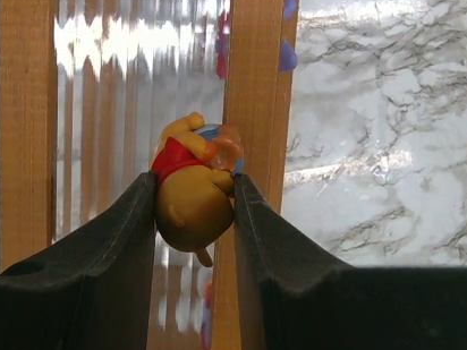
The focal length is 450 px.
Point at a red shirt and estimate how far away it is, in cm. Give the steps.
Position in the image: (175, 156)
Edges: (151, 167), (189, 150)
Size in the image = √((189 − 151)² + (167 − 150)²) = 42 px
Actual size ≈ 1.4 cm
Distance from the camera = focal length × actual size / size in the image = 450 × 1.4 / 42 = 15.0 cm
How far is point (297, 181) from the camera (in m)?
0.489
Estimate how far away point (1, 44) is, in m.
0.160
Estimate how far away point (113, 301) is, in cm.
7.9
